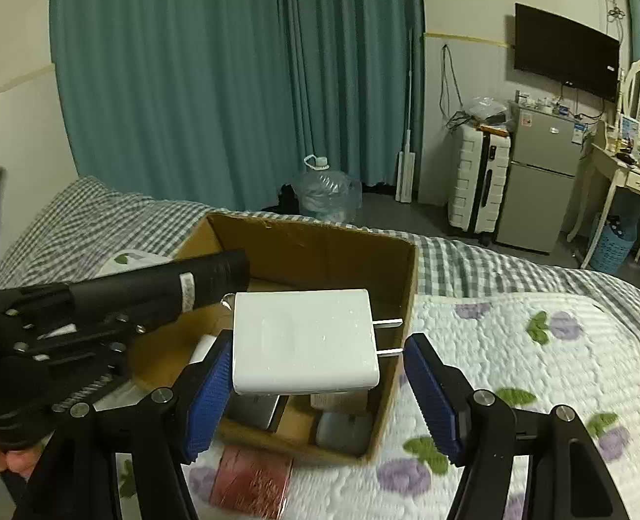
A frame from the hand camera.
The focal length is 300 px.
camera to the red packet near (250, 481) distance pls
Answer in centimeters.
about 21.8cm
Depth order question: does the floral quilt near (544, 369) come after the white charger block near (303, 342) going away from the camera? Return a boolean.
true
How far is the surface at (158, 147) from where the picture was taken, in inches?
about 44.2in
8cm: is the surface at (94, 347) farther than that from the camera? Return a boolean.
true
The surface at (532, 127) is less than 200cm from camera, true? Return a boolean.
true
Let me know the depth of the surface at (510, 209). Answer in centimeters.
about 139.9cm
